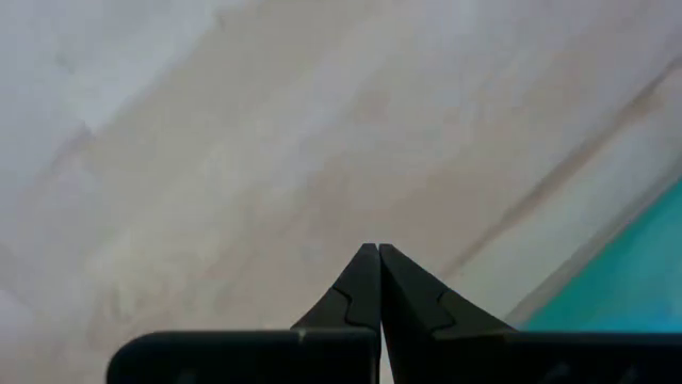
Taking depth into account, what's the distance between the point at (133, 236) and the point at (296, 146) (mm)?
103 millimetres
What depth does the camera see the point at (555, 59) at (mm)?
189 millimetres
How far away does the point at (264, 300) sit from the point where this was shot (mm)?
195 millimetres
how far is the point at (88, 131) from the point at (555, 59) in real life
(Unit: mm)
258 millimetres
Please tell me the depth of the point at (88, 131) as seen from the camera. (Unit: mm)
184 millimetres
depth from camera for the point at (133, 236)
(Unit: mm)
189 millimetres
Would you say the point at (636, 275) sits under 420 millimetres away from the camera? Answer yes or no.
yes
